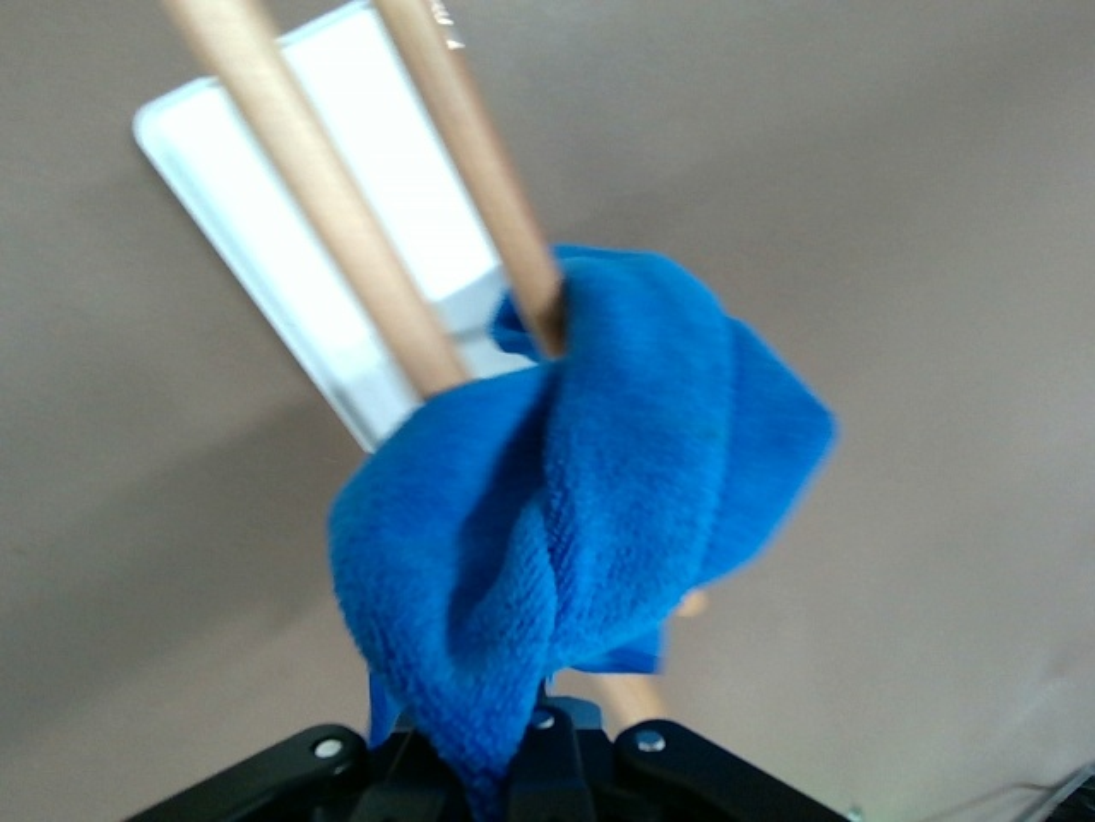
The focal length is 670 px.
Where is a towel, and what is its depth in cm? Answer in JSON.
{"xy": [519, 540], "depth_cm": 11.4}
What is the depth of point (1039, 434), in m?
0.497
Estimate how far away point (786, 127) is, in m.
0.329
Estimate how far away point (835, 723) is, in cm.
50.4
